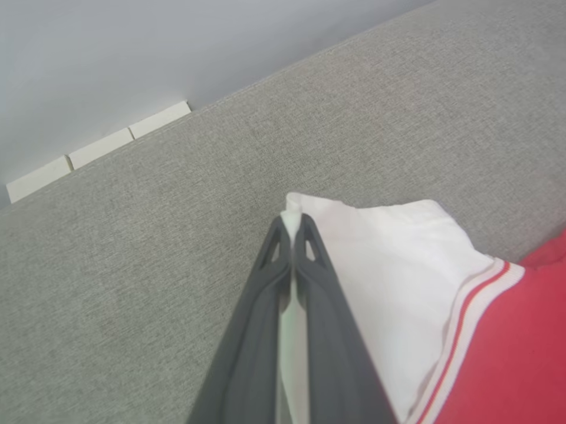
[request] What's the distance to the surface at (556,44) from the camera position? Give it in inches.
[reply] Somewhere near 8.4 inches.
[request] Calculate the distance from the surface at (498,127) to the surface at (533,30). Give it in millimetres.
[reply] My estimate is 119 millimetres.
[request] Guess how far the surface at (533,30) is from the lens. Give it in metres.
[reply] 0.221 metres.
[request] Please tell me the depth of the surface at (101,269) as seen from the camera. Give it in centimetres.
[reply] 18.3 centimetres.
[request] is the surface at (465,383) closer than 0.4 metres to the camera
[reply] Yes
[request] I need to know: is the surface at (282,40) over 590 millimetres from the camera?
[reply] No
